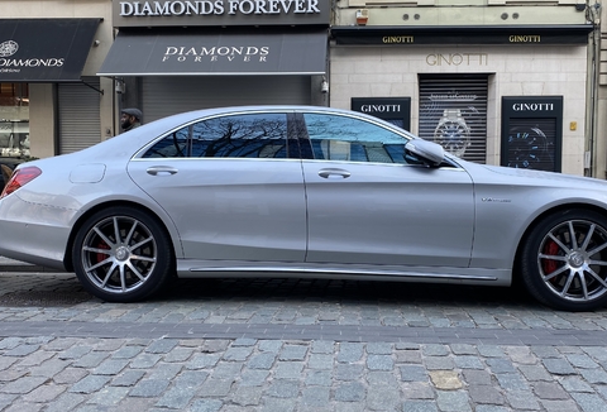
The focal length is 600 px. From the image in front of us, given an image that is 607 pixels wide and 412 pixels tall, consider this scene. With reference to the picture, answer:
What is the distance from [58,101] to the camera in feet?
40.3

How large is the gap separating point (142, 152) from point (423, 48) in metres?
8.12

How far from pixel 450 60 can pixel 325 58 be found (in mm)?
2594

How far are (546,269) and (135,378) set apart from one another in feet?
10.1

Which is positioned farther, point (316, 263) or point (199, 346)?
point (316, 263)

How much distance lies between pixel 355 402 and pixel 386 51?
9.84 metres

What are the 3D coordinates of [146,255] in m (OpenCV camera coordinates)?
(-1.25, 0.40, 4.83)

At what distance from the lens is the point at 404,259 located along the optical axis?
179 inches

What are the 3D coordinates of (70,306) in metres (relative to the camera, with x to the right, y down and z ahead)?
(-1.86, 0.80, 4.85)

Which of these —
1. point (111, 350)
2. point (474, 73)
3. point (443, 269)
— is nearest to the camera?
point (111, 350)

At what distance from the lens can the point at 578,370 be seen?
10.6ft

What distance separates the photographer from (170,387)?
3.06 metres

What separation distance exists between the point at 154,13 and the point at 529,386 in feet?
34.7

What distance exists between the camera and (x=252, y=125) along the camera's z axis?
16.1 feet

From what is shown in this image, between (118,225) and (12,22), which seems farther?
(12,22)

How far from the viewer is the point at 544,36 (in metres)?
11.4

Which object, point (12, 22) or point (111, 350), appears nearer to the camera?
point (111, 350)

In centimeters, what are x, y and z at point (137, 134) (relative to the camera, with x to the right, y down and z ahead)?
(-137, -59, 501)

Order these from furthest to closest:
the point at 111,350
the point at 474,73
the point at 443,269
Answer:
the point at 474,73, the point at 443,269, the point at 111,350

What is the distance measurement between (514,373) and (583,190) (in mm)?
1868

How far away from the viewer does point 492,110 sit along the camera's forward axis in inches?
462

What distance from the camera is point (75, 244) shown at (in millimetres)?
4850

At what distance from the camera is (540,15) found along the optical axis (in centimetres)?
1148
